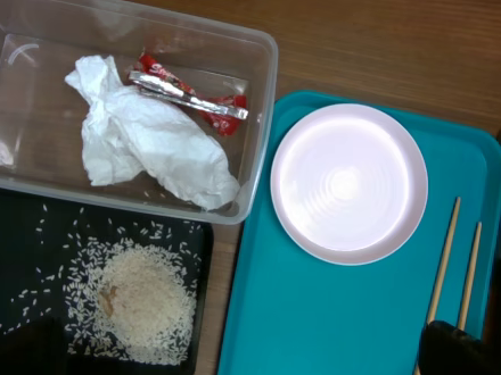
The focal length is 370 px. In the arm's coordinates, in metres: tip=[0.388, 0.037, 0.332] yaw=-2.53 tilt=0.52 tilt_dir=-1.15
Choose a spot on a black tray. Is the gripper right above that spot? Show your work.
Black tray: pixel (5, 256)
Where the gripper would land: (213, 249)
Offset right in the picture ≈ -0.230 m
Offset up in the picture ≈ -0.008 m
Picture right, in the arm's axes = (cos(yaw), sin(yaw)) = (cos(-2.53), sin(-2.53)) = (-0.819, -0.574)
Picture up, in the arm's axes = (-sin(yaw), cos(yaw)) = (0.574, -0.819)
Move = offset right · picture right + offset up · picture up = -0.230 · (-0.819, -0.574) + (-0.008) · (0.574, -0.819) = (0.184, 0.139) m
Target = tip + move = (0.388, 0.037) + (0.184, 0.139) = (0.572, 0.176) m
Length of the move = √(0.184² + 0.139²) = 0.231 m
Lined up (within 0.02 m)? 0.231 ≥ 0.02, so no
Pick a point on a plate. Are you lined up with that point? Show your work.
Plate: pixel (348, 167)
Where the gripper would land: (213, 249)
Offset right in the picture ≈ 0.160 m
Offset up in the picture ≈ 0.098 m
Picture right, in the arm's axes = (cos(yaw), sin(yaw)) = (cos(-2.53), sin(-2.53)) = (-0.819, -0.574)
Picture up, in the arm's axes = (-sin(yaw), cos(yaw)) = (0.574, -0.819)
Move = offset right · picture right + offset up · picture up = 0.160 · (-0.819, -0.574) + 0.098 · (0.574, -0.819) = (-0.075, -0.172) m
Target = tip + move = (0.388, 0.037) + (-0.075, -0.172) = (0.313, -0.135) m
Length of the move = √((-0.075)² + (-0.172)²) = 0.188 m
Lined up (within 0.02 m)? 0.188 ≥ 0.02, so no
